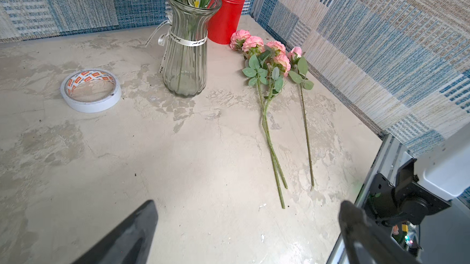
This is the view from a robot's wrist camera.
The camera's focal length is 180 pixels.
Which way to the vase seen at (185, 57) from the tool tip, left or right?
left
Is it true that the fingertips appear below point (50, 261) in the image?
no
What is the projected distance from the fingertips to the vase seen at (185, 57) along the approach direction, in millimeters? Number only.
305
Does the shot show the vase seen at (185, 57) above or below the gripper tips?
above
